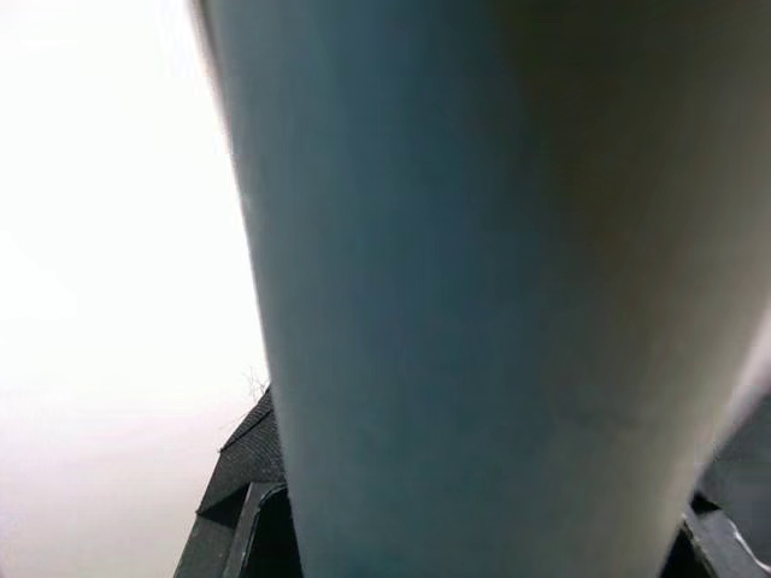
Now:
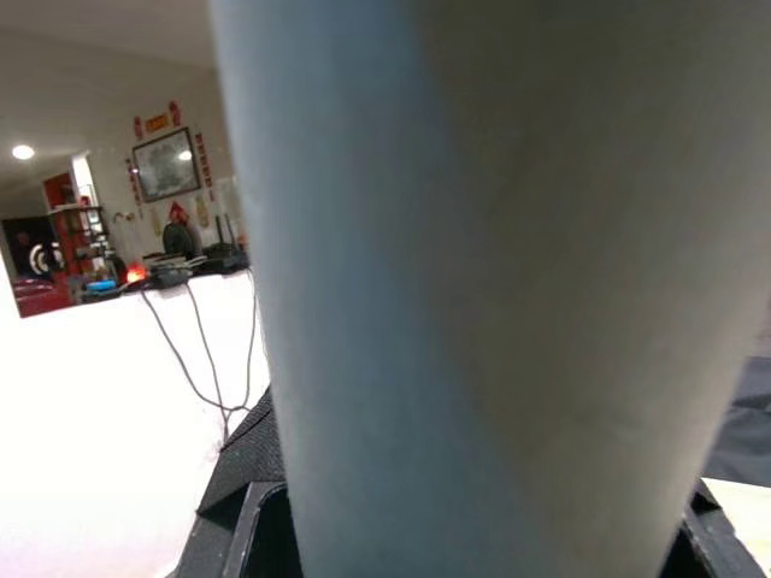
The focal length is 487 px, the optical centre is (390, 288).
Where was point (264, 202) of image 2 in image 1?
moved
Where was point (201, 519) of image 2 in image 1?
on the gripper
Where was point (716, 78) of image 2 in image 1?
out of view
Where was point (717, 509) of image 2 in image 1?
on the gripper
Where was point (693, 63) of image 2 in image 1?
out of view
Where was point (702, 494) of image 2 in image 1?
on the gripper
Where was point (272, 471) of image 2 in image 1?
on the gripper
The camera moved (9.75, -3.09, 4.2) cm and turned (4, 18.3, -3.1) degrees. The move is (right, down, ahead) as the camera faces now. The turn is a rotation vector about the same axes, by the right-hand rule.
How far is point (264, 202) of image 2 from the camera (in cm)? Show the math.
In image 1: it moved, so can't triangulate
Depth by eye ≈ 5.2 cm
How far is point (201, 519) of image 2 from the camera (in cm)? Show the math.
In image 1: it moves with the camera, so can't triangulate
Depth by eye ≈ 6.9 cm
